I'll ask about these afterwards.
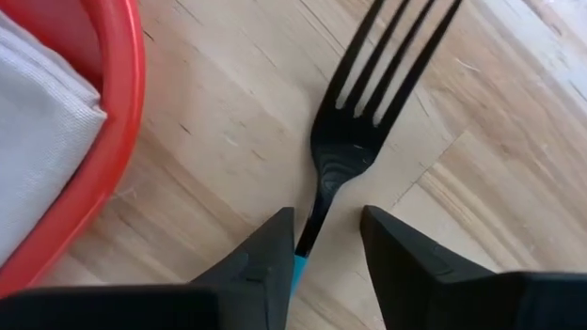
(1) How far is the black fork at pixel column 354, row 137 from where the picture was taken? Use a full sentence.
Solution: The photo places the black fork at pixel column 354, row 137 at a depth of 0.104 metres.
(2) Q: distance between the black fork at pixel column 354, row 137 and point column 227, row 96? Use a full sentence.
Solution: The actual distance between the black fork at pixel column 354, row 137 and point column 227, row 96 is close to 0.046 metres.
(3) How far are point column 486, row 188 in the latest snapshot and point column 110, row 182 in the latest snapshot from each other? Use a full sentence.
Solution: Measured in 3D, the distance from point column 486, row 188 in the latest snapshot to point column 110, row 182 in the latest snapshot is 0.123 metres.
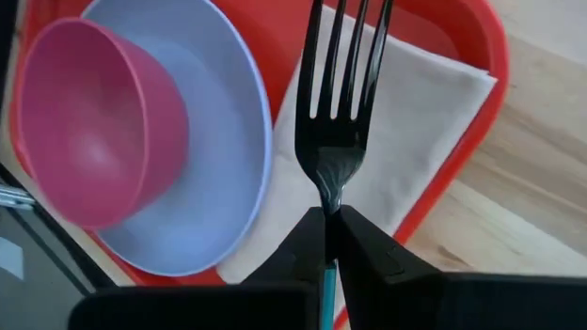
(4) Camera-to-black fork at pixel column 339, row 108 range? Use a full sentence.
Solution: The depth at the black fork at pixel column 339, row 108 is 0.102 metres.
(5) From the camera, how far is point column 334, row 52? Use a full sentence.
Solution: The z-distance from the camera to point column 334, row 52 is 0.102 metres.
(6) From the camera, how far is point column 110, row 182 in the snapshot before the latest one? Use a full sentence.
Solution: The distance from the camera to point column 110, row 182 in the snapshot before the latest one is 0.087 metres.
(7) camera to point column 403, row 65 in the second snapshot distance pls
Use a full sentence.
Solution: Point column 403, row 65 in the second snapshot sits 0.184 metres from the camera.
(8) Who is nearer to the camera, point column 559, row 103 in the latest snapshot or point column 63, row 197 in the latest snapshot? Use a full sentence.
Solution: Between point column 559, row 103 in the latest snapshot and point column 63, row 197 in the latest snapshot, the one that comes first in depth is point column 559, row 103 in the latest snapshot.
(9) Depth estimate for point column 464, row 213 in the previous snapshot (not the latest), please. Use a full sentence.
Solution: The distance between the lens and point column 464, row 213 in the previous snapshot (not the latest) is 0.108 metres.
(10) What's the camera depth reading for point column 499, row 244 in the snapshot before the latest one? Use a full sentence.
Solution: Looking through the camera, point column 499, row 244 in the snapshot before the latest one is about 0.109 metres away.
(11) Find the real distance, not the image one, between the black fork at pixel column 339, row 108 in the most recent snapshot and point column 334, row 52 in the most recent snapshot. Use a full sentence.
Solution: From the black fork at pixel column 339, row 108 in the most recent snapshot to point column 334, row 52 in the most recent snapshot it is 0.019 metres.
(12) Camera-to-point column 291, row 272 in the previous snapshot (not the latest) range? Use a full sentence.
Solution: The camera is separated from point column 291, row 272 in the previous snapshot (not the latest) by 0.089 metres.
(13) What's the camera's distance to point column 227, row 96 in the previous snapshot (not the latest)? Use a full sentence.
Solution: The z-distance from the camera to point column 227, row 96 in the previous snapshot (not the latest) is 0.104 metres.
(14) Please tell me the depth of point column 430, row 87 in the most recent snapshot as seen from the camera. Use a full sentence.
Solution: Point column 430, row 87 in the most recent snapshot lies at roughly 0.176 metres from the camera.
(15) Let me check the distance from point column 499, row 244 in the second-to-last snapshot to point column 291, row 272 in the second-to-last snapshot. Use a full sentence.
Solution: The distance from point column 499, row 244 in the second-to-last snapshot to point column 291, row 272 in the second-to-last snapshot is 0.079 metres.
